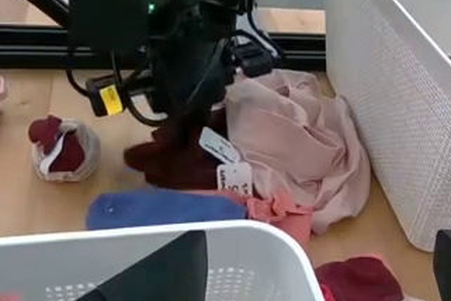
**Question:** Along the direction of approach, how far does the red garment near column 176, row 165 lie ahead of the tips, in inches?
**Answer:** 13.5 inches.

**Question:** Should the end effector go left or right so it's aligned with the red garment near column 176, row 165?
**Answer:** Left.

